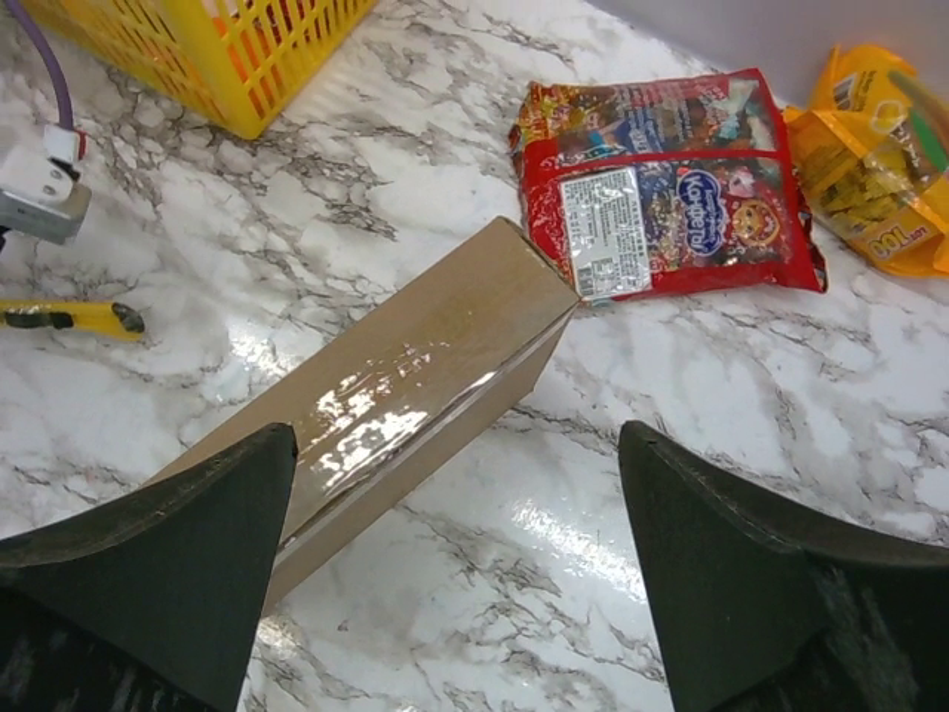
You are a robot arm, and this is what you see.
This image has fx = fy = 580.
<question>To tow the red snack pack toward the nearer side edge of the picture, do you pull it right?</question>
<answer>yes</answer>
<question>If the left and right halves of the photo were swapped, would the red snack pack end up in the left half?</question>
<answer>yes</answer>
